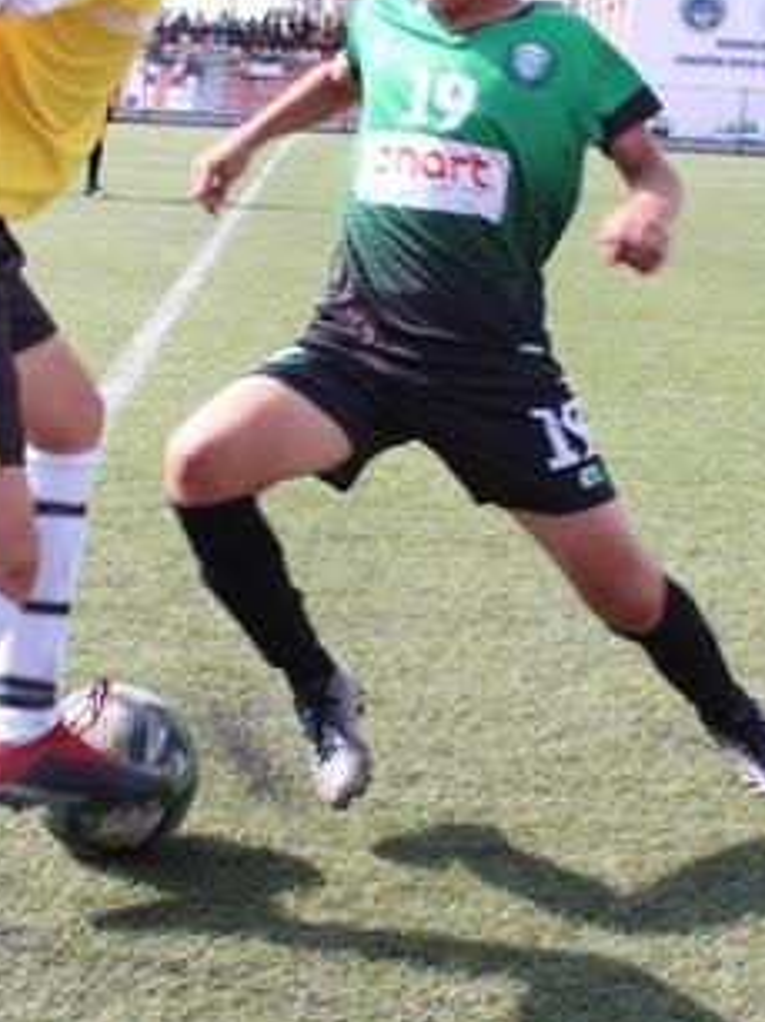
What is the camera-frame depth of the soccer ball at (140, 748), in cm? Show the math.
Edge pixels: (115, 680), (115, 860)
Actual size across the line of sight: about 30.1 cm
Size in pixels = 860 - 680 = 180 px
Focal length: about 1880 px
Depth = focal length * actual size / size in pixels = 1880 * 30.1 / 180 = 314.4 cm
